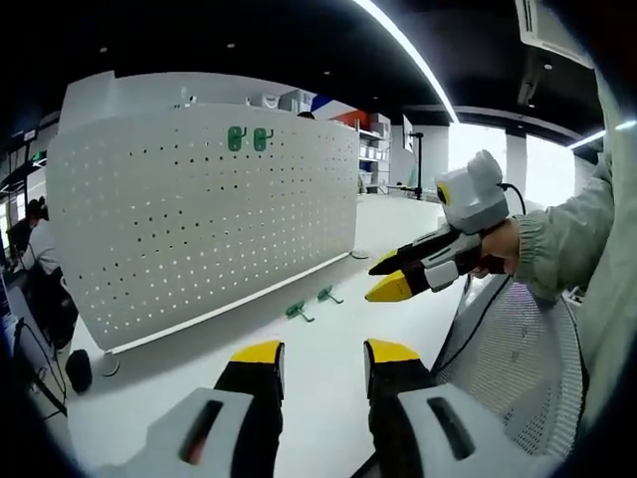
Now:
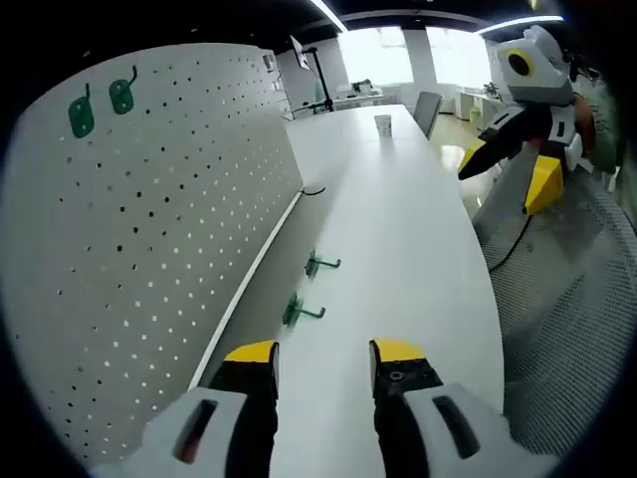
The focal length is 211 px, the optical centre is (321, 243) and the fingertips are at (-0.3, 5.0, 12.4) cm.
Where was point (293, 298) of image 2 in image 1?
[301, 303]
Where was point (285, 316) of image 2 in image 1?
[288, 310]
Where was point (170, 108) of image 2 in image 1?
[285, 160]
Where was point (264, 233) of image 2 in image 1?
[300, 267]
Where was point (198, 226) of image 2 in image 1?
[259, 238]
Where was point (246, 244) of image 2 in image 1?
[283, 267]
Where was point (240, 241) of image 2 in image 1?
[281, 262]
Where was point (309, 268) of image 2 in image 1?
[321, 295]
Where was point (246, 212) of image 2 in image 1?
[295, 248]
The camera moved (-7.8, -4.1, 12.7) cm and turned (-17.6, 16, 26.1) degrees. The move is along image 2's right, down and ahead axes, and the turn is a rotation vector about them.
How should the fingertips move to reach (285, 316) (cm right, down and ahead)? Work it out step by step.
Match in image 1: (288, 310)
Lens distortion: small
With the camera's turn undone = (288, 310) rotated by (17.6, -16, -26.1) degrees = (249, 268)
Disparity in y = 268 - 316 = -48 px
Pixels from centre = 268 - 243 = 25 px
Depth = (focal length * move down - pixels from centre * move ahead) / disparity = (211 * (-4.1) - 25 * 12.7) / (-48) = (-865.1 - 317.5) / (-48) = -1182.6 / (-48) = 24.6 cm
Right of the camera: about -4.5 cm
Down from the camera: about 8.9 cm
From the fingertips = (right, down, depth) - fingertips = (-4.5, 8.9, 24.6) - (-0.3, 5.0, 12.4) = (-4.2, 3.9, 12.2) cm
Between the fingers? no
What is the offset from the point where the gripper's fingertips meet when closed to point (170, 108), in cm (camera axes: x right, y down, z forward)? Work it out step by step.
Match in image 1: (285, 160)
Lens distortion: too large to triangulate
Depth by eye: about 15.6 cm
Right of the camera: about -17.3 cm
Down from the camera: about -15.5 cm
From the fingertips = (right, down, depth) - fingertips = (-17.3, -15.5, 15.6) - (-0.3, 5.0, 12.4) = (-17.0, -20.5, 3.2) cm
Between the fingers? no
